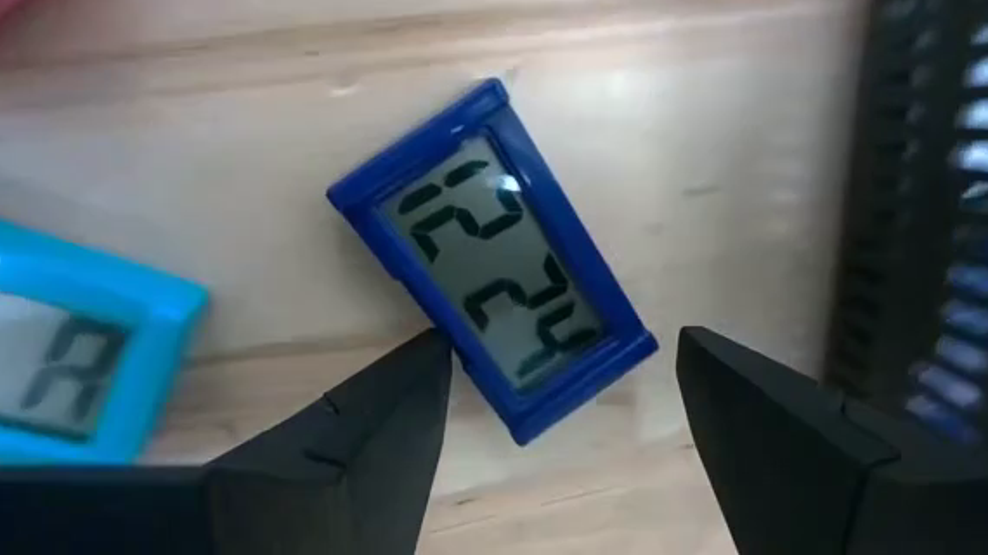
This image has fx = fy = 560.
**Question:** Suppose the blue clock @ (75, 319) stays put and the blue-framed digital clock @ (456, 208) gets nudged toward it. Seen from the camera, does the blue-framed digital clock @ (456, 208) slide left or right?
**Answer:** Left

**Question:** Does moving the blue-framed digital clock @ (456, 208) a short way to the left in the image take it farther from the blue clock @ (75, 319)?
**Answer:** No

